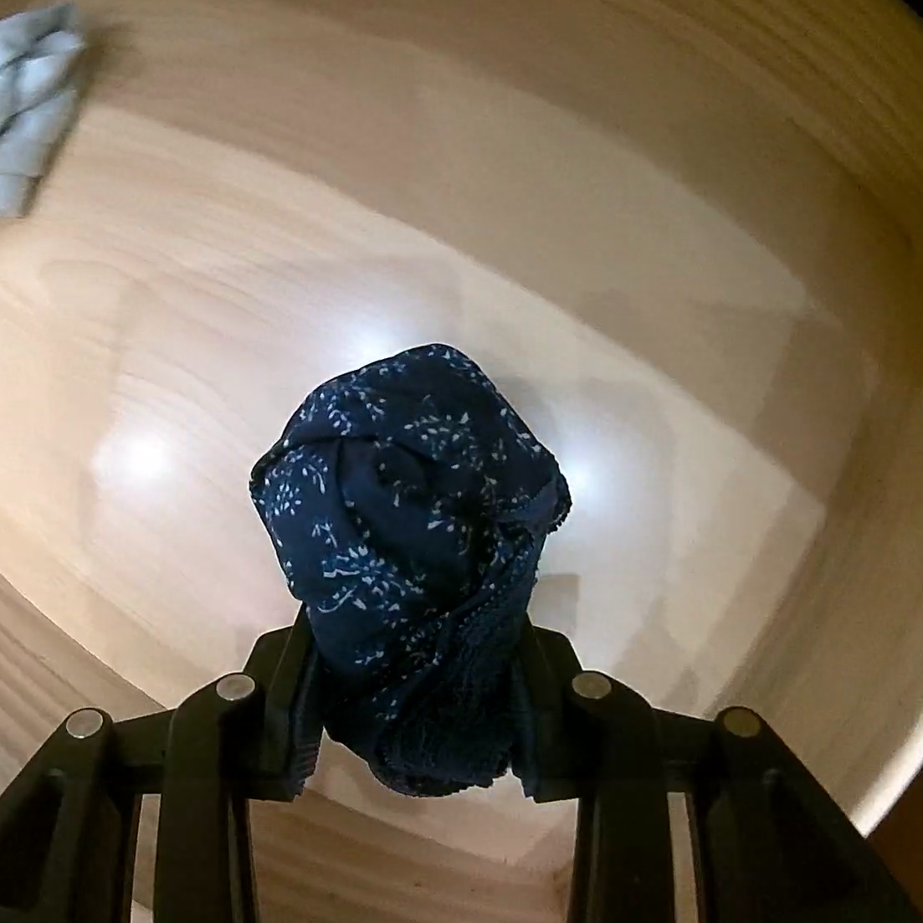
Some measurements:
1. How wide do my fingers need to spread to hold the patterned cloth at <407, 498> in centimetres? Tell me briefly.
Approximately 4.6 cm.
2. Camera-to-patterned cloth at <407, 498> range in centimetres? Tell me briefly.
The patterned cloth at <407, 498> sits about 8.3 cm away.
